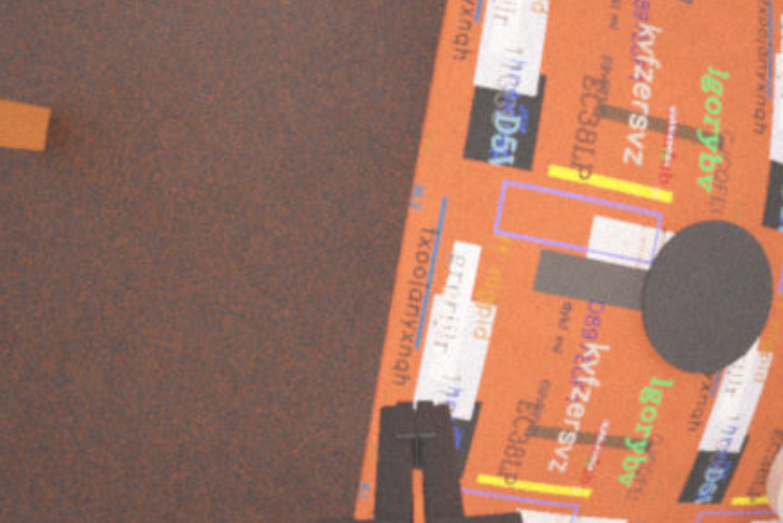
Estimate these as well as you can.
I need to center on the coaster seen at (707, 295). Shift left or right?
right
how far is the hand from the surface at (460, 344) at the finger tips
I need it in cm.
13
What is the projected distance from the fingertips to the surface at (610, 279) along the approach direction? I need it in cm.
11
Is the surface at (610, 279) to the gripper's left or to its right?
right
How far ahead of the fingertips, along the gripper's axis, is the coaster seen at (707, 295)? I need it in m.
0.10
